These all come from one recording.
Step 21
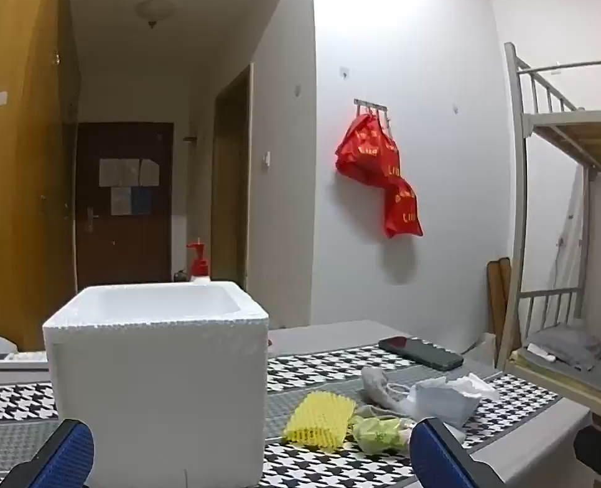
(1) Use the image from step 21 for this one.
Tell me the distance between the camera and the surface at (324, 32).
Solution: 1.68 m
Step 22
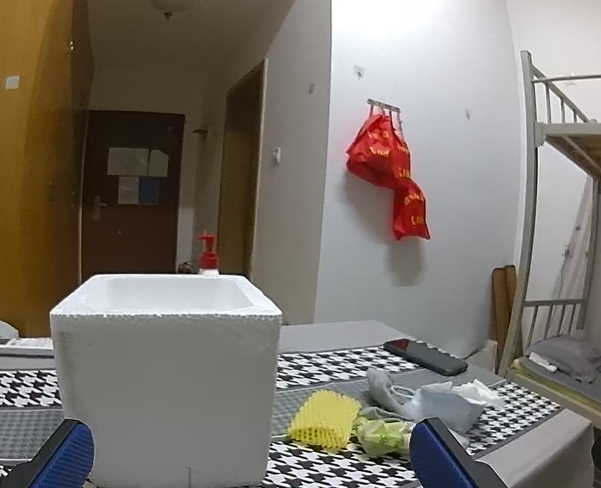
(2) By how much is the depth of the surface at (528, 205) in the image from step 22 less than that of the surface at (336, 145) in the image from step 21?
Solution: 0.32 m
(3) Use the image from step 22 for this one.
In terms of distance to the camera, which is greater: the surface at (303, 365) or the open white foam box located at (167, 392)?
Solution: the surface at (303, 365)
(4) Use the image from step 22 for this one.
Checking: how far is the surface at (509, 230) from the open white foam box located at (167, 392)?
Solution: 2.66 m
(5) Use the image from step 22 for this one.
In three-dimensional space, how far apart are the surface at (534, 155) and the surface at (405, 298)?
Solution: 1.00 m
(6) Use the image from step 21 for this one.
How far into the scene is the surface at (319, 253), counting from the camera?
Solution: 1.72 m
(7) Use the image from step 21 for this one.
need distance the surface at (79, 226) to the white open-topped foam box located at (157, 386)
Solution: 3.89 m
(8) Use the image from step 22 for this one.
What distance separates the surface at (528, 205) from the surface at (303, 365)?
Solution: 1.32 m
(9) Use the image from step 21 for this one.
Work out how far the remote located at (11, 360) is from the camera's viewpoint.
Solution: 0.48 m
